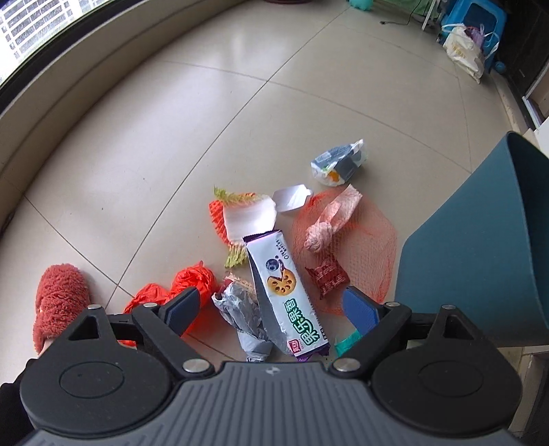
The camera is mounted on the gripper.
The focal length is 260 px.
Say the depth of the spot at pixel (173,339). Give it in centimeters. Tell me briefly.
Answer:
The spot at pixel (173,339) lies at roughly 7.1 centimeters from the camera.
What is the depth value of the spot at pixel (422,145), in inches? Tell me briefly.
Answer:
The range from the camera to the spot at pixel (422,145) is 21.3 inches.
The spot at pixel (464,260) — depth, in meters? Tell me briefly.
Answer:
The spot at pixel (464,260) appears at a camera distance of 0.215 meters.
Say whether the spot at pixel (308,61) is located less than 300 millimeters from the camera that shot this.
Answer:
No.
